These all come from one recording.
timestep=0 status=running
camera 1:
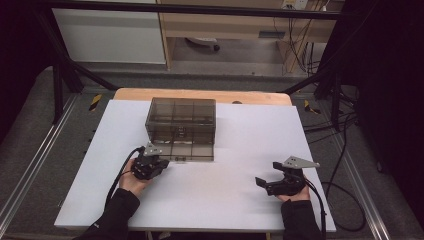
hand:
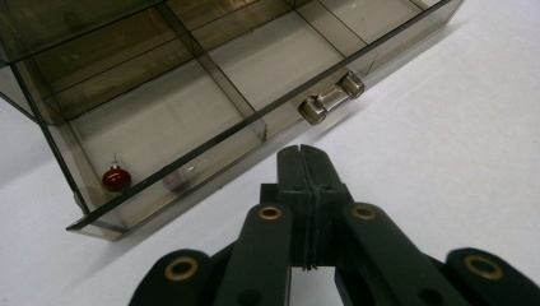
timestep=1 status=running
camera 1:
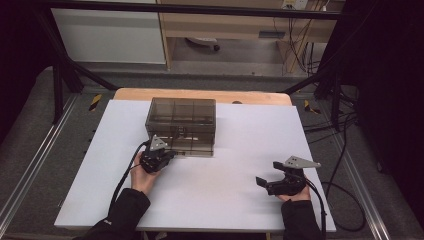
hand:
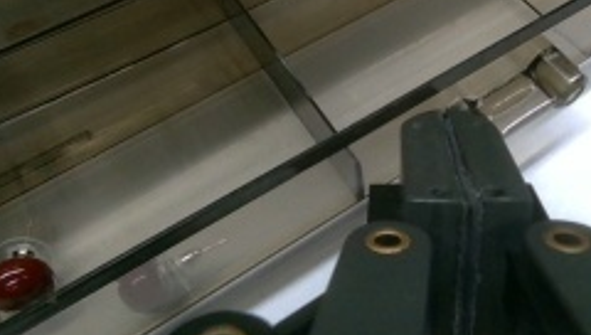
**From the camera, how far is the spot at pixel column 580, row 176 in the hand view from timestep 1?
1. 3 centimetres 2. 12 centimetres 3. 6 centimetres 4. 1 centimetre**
2

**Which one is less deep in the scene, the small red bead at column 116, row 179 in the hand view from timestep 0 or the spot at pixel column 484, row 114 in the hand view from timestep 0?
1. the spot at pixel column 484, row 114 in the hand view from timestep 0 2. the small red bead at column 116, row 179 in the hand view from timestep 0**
2

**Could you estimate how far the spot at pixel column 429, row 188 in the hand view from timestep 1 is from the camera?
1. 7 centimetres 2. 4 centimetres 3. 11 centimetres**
1

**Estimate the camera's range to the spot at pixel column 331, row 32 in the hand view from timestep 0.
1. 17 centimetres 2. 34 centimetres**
1

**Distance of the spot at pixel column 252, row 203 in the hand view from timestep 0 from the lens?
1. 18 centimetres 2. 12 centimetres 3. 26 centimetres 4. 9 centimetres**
2

